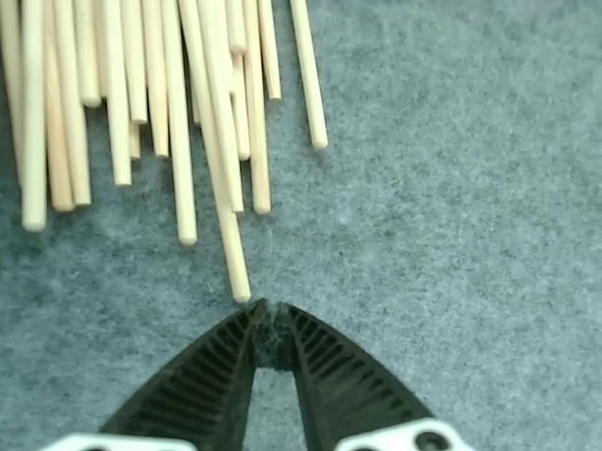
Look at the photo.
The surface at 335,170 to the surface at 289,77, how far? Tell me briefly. About 1.8 inches apart.
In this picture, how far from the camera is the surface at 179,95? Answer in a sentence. I'd say 6.3 inches.
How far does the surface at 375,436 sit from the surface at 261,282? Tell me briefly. Just about 3.8 inches.
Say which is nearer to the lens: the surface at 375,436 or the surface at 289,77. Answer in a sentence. The surface at 375,436 is nearer the lens.
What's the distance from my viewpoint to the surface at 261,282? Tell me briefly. About 6.7 inches.
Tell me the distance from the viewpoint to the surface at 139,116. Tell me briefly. Maybe 6.1 inches.
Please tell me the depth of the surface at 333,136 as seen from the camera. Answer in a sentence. The depth is 7.4 inches.
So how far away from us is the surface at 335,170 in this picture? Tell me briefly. 7.3 inches or so.
